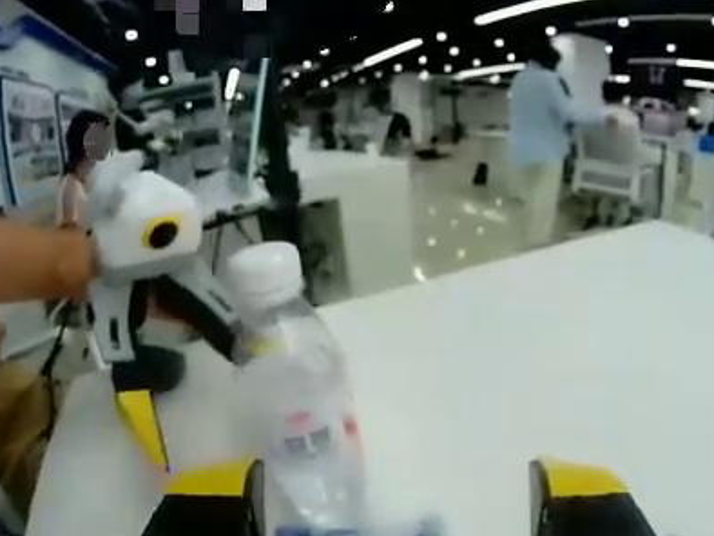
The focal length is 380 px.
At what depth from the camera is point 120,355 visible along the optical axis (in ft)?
0.665

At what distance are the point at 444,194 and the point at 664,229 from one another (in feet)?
13.494

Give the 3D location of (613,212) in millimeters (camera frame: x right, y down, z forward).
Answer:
(1930, -461, 2442)

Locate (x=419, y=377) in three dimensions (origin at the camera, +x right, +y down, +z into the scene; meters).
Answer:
(0.057, 0.101, 0.341)

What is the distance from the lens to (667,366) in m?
0.281

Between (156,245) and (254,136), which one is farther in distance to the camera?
(254,136)

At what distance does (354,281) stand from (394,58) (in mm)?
3915

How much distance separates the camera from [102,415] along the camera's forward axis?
1.069ft

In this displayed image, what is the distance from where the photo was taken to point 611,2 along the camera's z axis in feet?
10.035

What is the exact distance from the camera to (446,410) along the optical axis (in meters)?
0.296

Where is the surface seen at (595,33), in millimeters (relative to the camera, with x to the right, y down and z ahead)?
(2978, -3177, 3620)

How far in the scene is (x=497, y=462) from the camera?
234 mm

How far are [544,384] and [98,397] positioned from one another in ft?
1.561

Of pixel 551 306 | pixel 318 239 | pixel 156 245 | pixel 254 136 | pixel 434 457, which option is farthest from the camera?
pixel 318 239

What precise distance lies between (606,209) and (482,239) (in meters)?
1.074

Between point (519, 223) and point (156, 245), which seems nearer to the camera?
point (156, 245)

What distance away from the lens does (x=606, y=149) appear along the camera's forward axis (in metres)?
2.107

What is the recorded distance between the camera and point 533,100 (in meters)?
2.235

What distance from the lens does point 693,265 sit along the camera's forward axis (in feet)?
1.568

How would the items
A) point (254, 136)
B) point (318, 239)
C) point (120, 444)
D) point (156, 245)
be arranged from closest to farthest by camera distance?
point (156, 245), point (120, 444), point (254, 136), point (318, 239)

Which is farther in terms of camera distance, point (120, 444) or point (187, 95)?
point (187, 95)

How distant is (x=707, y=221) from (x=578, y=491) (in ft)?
7.416

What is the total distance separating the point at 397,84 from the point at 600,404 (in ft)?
17.143
